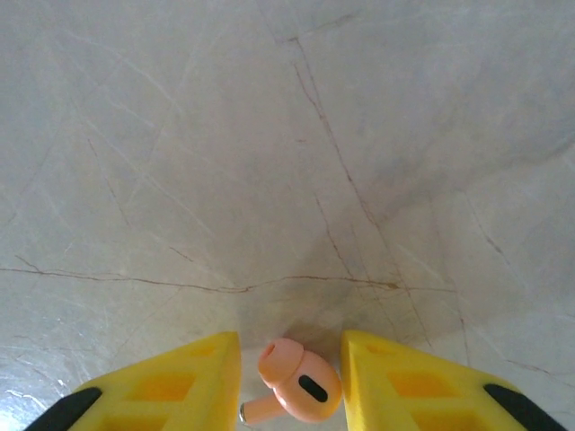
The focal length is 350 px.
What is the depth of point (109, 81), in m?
0.075
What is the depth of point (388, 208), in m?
0.077
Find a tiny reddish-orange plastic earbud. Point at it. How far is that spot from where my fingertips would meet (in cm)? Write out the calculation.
Where the fingertips would meet: pixel (288, 349), depth: about 9.3 cm
Tiny reddish-orange plastic earbud: pixel (304, 382), depth: about 8.6 cm
Ahead = object depth - fingertip depth = 8.6 - 9.3 = -0.7 cm
Right of the fingertips: about 0.4 cm
Down from the fingertips: about 0.5 cm
Distance = sqrt(ahead^2 + right^2 + down^2) = sqrt((-0.7)^2 + 0.4^2 + 0.5^2) = 0.9 cm
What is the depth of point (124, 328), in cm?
10.2
